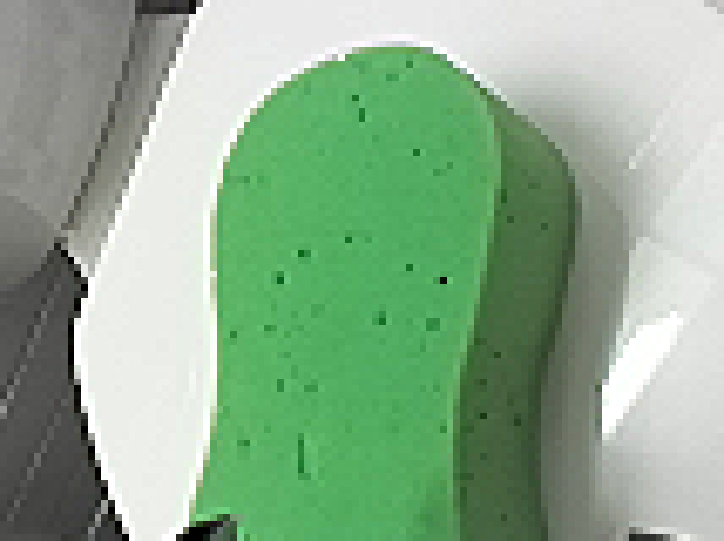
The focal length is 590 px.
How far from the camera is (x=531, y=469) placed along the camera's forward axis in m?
0.193

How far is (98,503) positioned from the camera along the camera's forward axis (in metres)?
0.981

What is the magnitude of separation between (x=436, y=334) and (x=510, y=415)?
42mm

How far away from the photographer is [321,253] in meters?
0.189

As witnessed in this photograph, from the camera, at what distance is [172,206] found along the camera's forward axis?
35.1 cm

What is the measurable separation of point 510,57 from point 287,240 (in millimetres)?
112

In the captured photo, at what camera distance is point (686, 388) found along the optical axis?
17.9cm

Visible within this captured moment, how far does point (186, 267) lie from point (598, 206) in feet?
0.732

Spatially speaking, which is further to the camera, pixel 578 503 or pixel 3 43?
pixel 3 43

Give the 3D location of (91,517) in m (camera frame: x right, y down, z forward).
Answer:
(-0.471, 0.431, 0.987)

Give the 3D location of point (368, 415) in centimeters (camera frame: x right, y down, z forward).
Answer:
(0.2, 4.2, 17.1)

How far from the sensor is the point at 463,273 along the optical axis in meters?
0.160

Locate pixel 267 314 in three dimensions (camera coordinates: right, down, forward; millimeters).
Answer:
(-33, 15, 200)

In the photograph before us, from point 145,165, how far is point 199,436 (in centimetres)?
17.9

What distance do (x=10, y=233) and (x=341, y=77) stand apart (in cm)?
40.0

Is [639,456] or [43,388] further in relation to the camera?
[43,388]

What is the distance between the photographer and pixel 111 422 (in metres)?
0.358

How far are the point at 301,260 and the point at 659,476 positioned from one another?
0.127 meters

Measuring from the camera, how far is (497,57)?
0.234m

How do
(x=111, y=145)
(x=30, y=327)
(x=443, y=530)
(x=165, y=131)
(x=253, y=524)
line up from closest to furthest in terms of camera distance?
(x=443, y=530) < (x=253, y=524) < (x=165, y=131) < (x=111, y=145) < (x=30, y=327)

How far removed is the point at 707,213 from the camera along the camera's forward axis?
0.183 m

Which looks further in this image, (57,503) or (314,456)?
(57,503)

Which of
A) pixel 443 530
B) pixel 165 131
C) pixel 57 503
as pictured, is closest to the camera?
pixel 443 530
